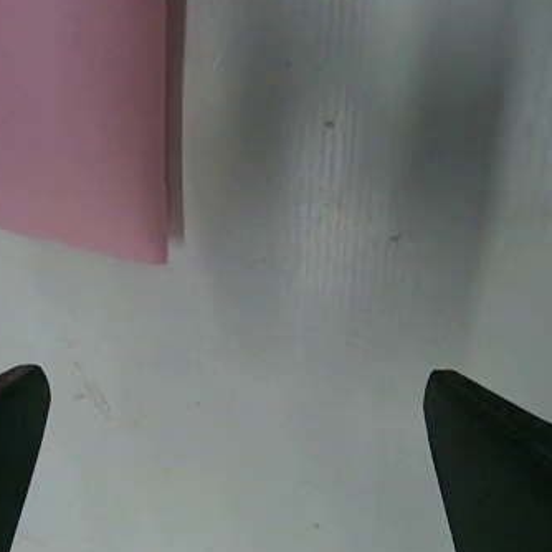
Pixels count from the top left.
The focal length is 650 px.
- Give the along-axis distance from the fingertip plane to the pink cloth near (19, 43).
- Roughly 9.6 cm ahead of the tips.
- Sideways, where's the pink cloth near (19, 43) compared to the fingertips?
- That's 6.5 cm left.
